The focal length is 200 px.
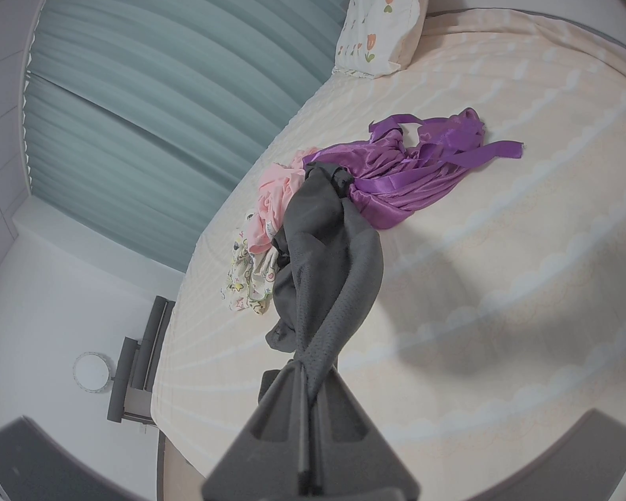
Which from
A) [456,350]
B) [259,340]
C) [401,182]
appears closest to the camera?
[456,350]

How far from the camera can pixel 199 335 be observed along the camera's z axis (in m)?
0.602

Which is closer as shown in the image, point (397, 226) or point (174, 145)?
point (397, 226)

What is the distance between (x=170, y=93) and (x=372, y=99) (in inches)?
58.56

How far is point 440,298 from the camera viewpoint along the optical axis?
0.167m

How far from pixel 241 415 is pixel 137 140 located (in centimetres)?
201.6

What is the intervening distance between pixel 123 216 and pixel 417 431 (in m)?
2.878

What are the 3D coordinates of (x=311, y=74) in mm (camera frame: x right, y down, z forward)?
(5, -1150, 1096)

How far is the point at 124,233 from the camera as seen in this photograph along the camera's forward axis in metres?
1.982

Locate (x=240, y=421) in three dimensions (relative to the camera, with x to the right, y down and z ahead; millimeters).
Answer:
(-122, 297, 277)

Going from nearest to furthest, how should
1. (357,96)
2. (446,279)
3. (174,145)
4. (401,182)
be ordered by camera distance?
(446,279), (401,182), (357,96), (174,145)

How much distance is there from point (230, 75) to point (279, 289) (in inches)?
58.58

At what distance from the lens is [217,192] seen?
172.9 centimetres

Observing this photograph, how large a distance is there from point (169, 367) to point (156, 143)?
5.378 feet

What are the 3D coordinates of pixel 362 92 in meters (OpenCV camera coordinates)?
(0.141, -0.431, 0.475)

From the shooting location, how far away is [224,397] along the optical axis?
0.344 metres

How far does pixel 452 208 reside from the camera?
19.1cm

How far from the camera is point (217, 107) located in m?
1.181

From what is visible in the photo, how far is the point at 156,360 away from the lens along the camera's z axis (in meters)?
1.864

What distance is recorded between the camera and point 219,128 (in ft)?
4.276

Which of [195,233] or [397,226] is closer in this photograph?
[397,226]

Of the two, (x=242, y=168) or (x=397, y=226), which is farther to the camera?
(x=242, y=168)

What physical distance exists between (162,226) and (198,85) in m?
1.591
